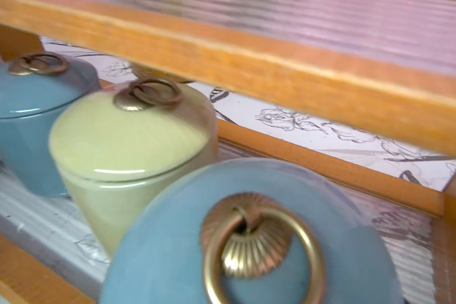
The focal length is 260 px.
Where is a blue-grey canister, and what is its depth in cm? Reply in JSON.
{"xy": [166, 290], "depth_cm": 6.1}
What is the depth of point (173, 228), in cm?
7.0
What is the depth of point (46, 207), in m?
0.211
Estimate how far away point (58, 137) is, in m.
0.124
